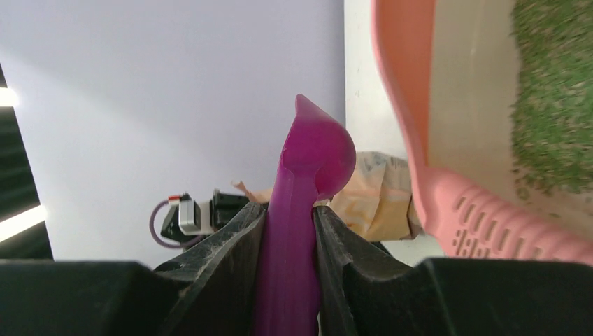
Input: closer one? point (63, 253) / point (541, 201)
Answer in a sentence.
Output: That's point (541, 201).
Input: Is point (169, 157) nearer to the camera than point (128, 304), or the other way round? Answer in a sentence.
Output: Point (128, 304) is the nearer one.
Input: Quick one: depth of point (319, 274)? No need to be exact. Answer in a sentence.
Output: Point (319, 274) sits about 4 inches away.
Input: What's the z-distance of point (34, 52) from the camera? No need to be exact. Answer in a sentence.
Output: It's about 32 inches away.
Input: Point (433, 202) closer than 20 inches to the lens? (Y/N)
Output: Y
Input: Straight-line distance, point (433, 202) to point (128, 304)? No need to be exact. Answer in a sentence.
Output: The distance is about 11 inches.
